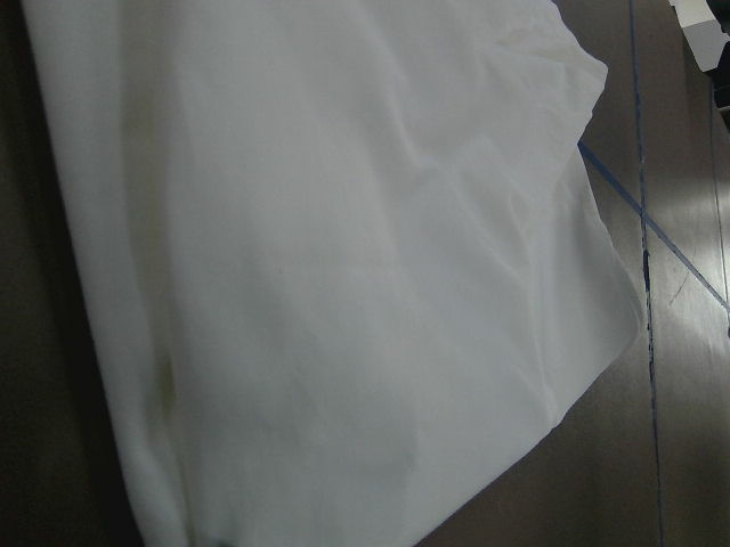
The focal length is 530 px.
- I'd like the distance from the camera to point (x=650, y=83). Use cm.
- 60.4 cm
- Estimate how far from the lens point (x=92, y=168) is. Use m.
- 0.132 m
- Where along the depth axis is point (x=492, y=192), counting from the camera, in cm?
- 24.9 cm
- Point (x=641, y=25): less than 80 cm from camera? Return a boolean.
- true
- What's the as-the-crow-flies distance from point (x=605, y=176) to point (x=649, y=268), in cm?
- 12.2 cm
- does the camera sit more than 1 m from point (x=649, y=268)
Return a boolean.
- false
